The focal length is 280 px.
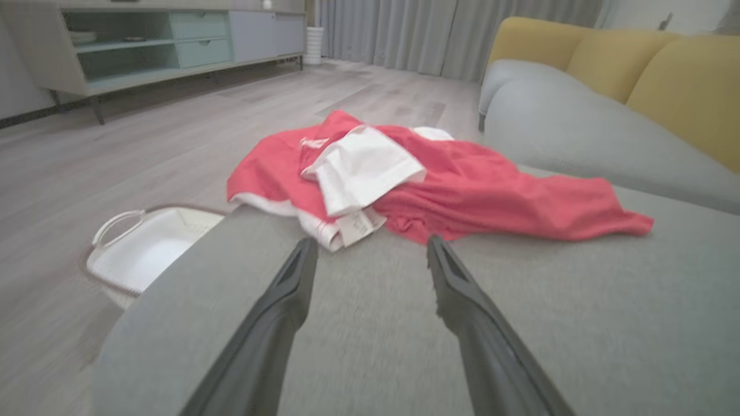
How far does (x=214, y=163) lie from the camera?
1.146 m

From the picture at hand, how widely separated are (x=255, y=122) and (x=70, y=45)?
0.813 metres

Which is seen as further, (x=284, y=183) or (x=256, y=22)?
(x=256, y=22)

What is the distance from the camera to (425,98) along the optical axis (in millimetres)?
2426

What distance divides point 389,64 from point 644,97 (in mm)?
3004

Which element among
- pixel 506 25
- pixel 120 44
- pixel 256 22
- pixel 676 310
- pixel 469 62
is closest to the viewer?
pixel 676 310

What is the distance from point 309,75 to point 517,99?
2195 millimetres

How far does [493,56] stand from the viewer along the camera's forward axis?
257.5 cm

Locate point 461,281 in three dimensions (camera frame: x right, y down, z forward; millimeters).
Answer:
(26, 17, 81)

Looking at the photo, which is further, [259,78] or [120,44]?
[259,78]

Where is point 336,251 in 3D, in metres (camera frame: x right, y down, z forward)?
(-0.030, 0.028, 0.254)

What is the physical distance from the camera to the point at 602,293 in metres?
0.230

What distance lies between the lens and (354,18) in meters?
3.462

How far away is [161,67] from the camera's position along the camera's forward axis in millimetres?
1630

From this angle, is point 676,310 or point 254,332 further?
point 676,310

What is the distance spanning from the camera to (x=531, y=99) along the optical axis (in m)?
1.007

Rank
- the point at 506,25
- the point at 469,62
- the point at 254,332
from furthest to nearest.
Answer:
the point at 469,62, the point at 506,25, the point at 254,332

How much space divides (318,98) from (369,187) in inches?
80.68

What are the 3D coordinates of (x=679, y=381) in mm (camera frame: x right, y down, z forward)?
(210, 109, 178)

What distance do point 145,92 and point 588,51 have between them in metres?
3.083

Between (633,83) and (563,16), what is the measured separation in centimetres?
224.1

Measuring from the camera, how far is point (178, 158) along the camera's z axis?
45.49 inches

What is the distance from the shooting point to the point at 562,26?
2.250 metres
